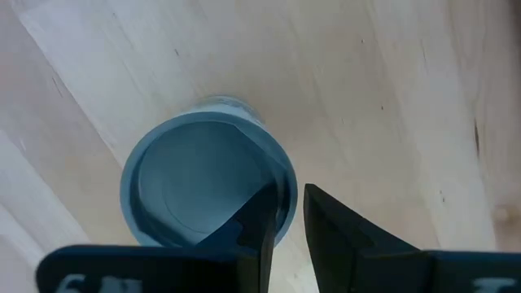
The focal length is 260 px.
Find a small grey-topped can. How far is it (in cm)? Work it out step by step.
Pixel: (208, 157)
Opposite edges: (123, 174), (292, 168)
Apparent span = √((292 - 123)² + (174 - 168)²) = 169 px
Actual span ≈ 6.5 cm
Distance = focal length · actual span / apparent span = 260 · 6.5 / 169 = 10.0 cm
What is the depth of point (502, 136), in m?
0.195
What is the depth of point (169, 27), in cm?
15.3
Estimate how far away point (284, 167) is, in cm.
10.5
